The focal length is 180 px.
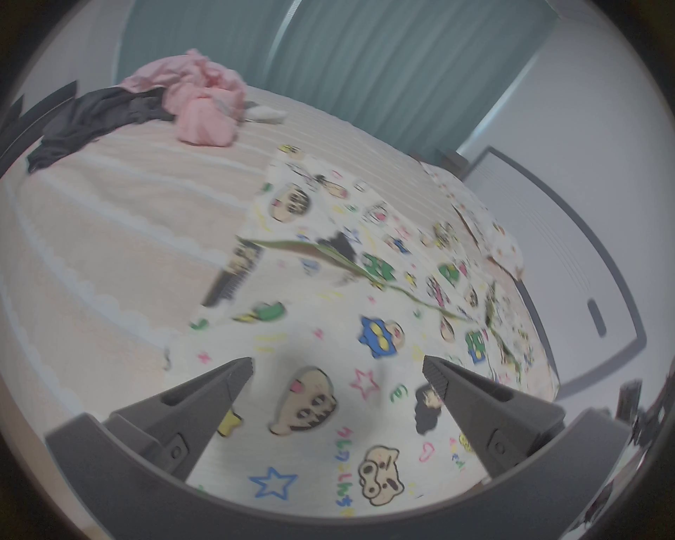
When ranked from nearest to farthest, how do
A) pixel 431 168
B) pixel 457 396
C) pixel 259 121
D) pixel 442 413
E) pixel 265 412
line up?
pixel 457 396 → pixel 265 412 → pixel 442 413 → pixel 259 121 → pixel 431 168

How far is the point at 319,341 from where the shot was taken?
122 mm

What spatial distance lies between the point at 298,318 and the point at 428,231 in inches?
14.11

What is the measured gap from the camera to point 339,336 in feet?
0.440

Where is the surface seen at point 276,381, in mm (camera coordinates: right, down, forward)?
(-36, 68, 97)

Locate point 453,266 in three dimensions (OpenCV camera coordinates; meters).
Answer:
(0.214, -0.006, 0.297)

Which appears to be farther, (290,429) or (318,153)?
(318,153)

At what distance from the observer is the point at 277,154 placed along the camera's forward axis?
24.8 cm

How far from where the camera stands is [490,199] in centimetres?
86.2

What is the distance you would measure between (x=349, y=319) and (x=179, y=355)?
0.126m

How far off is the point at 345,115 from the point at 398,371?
5.129 feet

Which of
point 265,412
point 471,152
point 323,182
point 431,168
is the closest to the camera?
point 265,412

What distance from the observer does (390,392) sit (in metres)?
0.130

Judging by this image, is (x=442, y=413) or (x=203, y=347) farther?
(x=442, y=413)

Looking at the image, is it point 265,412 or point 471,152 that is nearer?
point 265,412

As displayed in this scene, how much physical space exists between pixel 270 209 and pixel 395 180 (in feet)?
1.506

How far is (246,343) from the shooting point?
0.102 metres

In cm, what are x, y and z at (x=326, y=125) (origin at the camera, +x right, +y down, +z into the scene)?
(-3.9, -58.6, 61.7)

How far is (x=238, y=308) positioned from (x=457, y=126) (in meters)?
1.906

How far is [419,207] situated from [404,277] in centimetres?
31.3

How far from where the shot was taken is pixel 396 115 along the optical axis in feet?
3.561

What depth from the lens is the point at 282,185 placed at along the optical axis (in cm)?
20.2

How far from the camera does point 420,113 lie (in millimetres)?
1054
